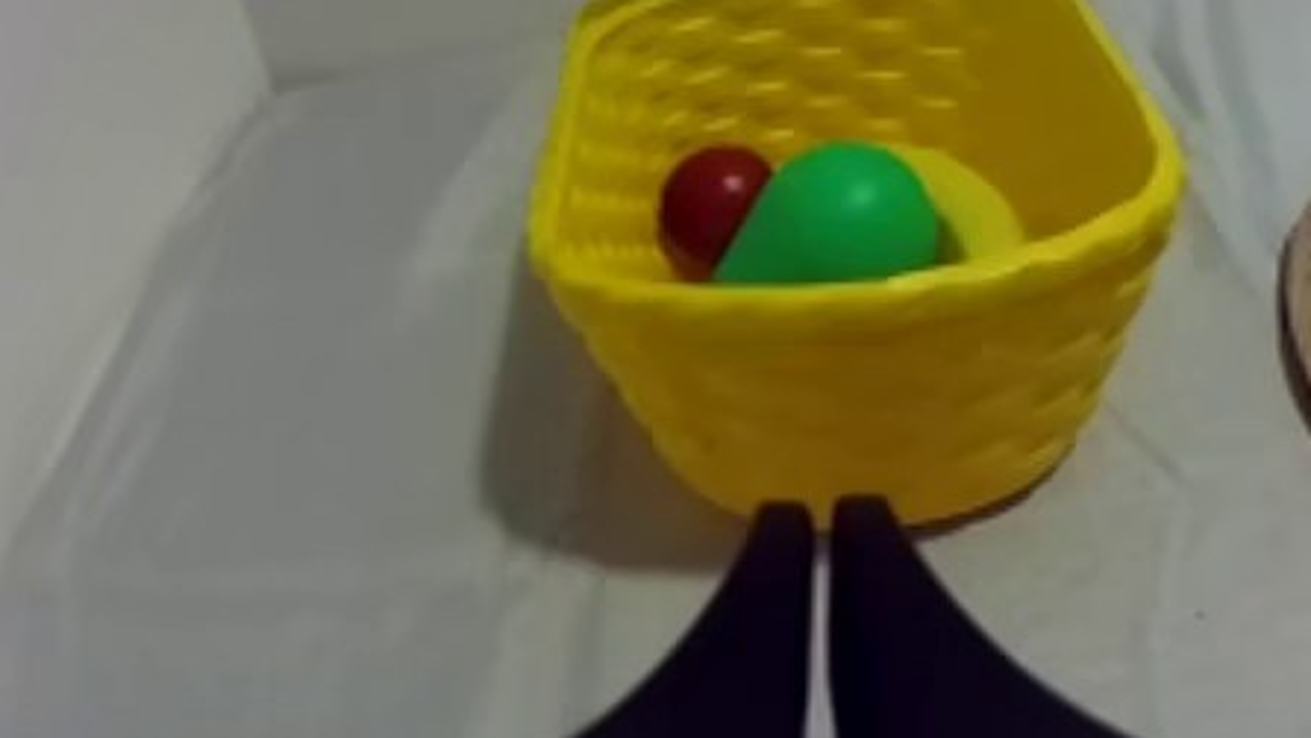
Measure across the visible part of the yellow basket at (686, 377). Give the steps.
Physical span: about 18.4 cm
Edges: (530, 206), (1164, 246)
Apparent span = sqrt((1164 - 530)^2 + (246 - 206)^2) = 635 px
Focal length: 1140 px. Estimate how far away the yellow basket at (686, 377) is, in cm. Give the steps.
Distance from the camera = focal length * physical span / apparent span = 1140 * 18.4 / 635 = 33.0 cm
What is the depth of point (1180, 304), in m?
0.404
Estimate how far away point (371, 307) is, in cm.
49.6
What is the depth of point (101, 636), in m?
0.351
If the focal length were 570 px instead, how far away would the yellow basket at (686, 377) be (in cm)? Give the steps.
Distance from the camera = focal length * physical span / apparent span = 570 * 18.4 / 635 = 16.5 cm
